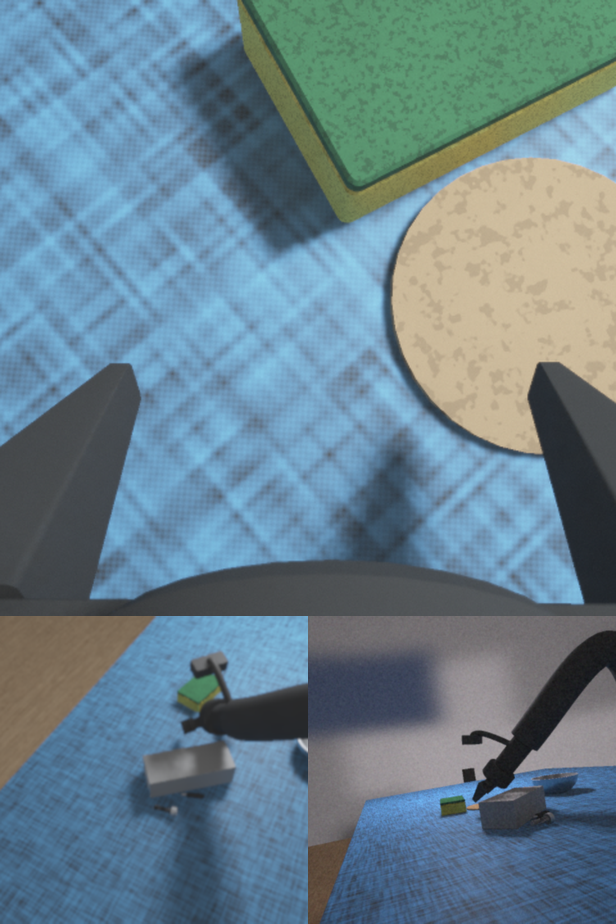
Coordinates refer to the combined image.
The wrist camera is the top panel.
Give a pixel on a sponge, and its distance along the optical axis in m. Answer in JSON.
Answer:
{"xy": [435, 79], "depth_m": 0.142}

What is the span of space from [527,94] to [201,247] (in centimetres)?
9.6

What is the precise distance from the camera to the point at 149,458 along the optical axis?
16.0 cm

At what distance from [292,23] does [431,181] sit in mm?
61

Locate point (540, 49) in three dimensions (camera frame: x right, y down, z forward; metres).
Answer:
(0.058, -0.065, 0.144)

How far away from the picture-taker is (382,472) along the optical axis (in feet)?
0.528

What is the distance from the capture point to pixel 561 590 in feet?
0.516

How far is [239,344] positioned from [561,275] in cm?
9.5

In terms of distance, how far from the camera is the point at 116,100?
17.5 cm

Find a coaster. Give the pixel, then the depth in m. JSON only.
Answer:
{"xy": [536, 296], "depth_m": 0.165}

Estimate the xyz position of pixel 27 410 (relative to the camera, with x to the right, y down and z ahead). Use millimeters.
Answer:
(-78, 29, 162)

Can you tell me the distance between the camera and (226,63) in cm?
17.8

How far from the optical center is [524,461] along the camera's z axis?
6.38 inches

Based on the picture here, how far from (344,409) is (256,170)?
7.5 centimetres

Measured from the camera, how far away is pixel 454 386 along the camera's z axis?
0.527 feet

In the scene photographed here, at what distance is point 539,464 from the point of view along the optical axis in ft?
0.532
